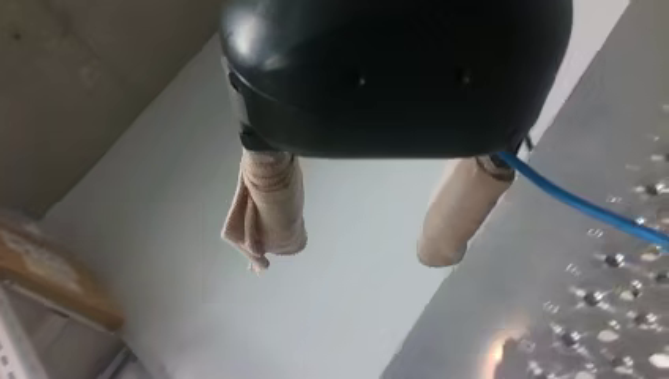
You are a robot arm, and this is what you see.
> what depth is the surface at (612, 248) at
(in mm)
approximately 209 mm
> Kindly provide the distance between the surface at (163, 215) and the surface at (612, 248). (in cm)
approximately 153.5 cm
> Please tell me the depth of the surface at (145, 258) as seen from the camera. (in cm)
approximately 147.8 cm
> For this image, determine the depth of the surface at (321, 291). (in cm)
approximately 112.7 cm
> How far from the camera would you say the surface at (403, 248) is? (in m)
approximately 1.083 m
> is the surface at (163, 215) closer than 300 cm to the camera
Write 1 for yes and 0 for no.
1
